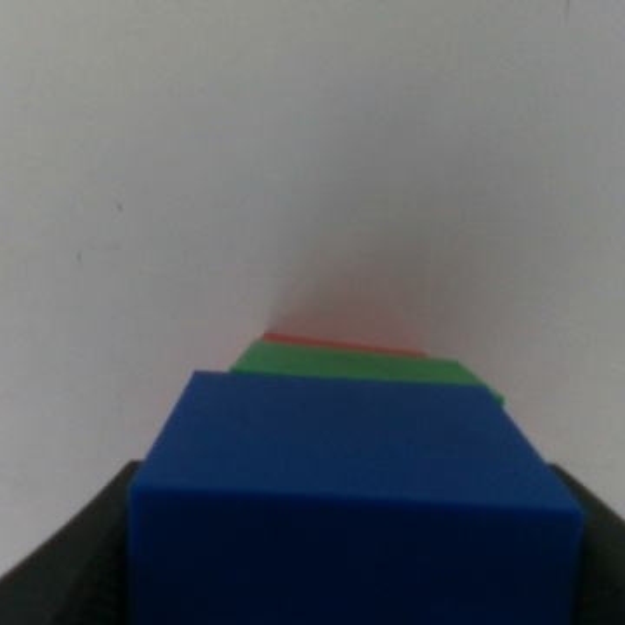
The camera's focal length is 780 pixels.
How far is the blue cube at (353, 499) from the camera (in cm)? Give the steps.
Physical span ≈ 5.5 cm
Edges: (131, 499), (572, 499)
Span in pixels = 572 - 131 = 441 px
Distance from the camera = focal length · physical span / span in pixels = 780 · 5.5 / 441 = 9.7 cm
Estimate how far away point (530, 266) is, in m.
0.235
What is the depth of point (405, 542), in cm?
10.1
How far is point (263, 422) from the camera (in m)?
0.128
